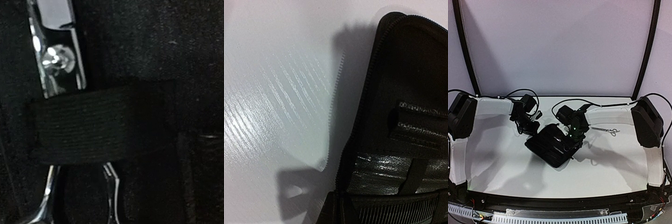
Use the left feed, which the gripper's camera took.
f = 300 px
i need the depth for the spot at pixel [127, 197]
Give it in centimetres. 9.3 centimetres.
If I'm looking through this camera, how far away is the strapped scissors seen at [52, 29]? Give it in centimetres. Maybe 7.5 centimetres.
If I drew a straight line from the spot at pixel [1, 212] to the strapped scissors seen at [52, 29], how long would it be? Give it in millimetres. roughly 59 millimetres
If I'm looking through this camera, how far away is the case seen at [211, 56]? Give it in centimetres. About 8.0 centimetres.
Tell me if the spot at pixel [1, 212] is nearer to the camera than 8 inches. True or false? true
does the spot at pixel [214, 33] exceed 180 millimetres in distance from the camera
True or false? false
